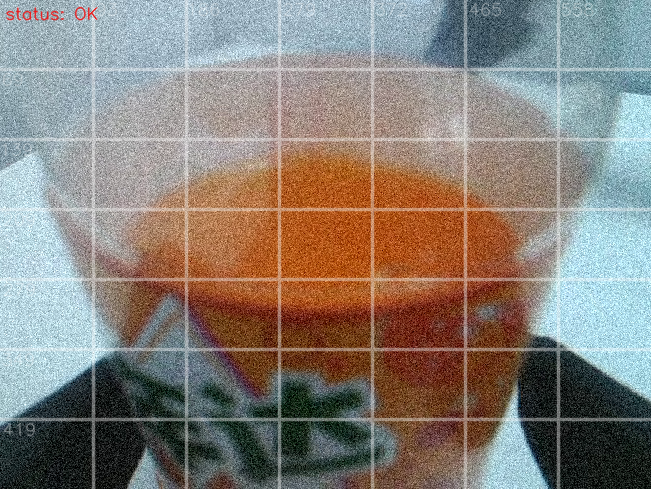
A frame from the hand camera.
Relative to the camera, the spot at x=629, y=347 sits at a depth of 9 inches.
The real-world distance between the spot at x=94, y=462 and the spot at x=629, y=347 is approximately 9 inches.
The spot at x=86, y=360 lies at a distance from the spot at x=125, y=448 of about 5 inches.
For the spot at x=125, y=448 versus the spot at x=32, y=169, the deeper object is the spot at x=32, y=169.
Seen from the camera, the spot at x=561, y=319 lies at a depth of 9 inches.
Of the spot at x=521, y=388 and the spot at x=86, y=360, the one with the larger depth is the spot at x=86, y=360.
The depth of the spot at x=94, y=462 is 4 inches.
